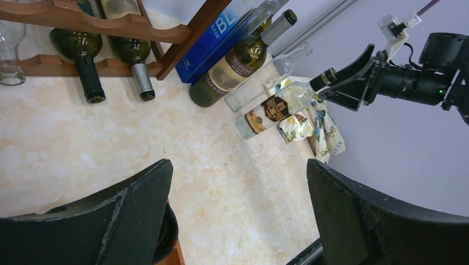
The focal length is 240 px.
Operator: To pass between the dark green wine bottle seen at <78, 45> and the labelled bottle seen at <290, 100> without going around either, which side of the dark green wine bottle seen at <78, 45> should the fingers skim past, left or right?
Robot: right
Operator: Which has less clearance from the photo's top edge, the dark green wine bottle seen at <78, 45> or the labelled bottle seen at <290, 100>?
Robot: the dark green wine bottle
Operator: If the labelled bottle seen at <290, 100> were spun around to face directly away from the dark green wine bottle seen at <78, 45>, which side of the picture would it be facing, left or right?
Robot: right
